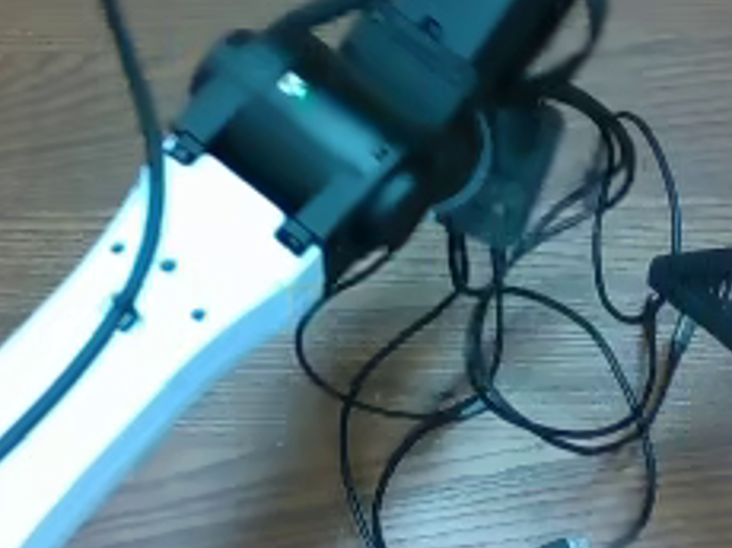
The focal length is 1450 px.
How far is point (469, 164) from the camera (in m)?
0.582
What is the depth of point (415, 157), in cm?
47.8
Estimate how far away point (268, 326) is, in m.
0.471
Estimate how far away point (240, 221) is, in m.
0.448
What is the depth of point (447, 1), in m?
0.506
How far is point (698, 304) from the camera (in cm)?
69.0
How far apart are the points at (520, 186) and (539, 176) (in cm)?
0.9
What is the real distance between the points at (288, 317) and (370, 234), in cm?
3.8
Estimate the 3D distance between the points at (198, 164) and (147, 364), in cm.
6.6
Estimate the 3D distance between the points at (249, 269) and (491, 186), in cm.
21.3
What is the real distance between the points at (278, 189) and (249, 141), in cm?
1.9
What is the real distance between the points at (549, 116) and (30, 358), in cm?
27.7
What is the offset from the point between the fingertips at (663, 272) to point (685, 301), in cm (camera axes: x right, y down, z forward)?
0.8, 1.3, -1.0
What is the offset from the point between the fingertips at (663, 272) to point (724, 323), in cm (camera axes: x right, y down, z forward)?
2.3, 2.3, -2.2
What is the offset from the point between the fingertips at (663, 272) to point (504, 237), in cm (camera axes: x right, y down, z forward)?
-8.5, -1.7, -7.3
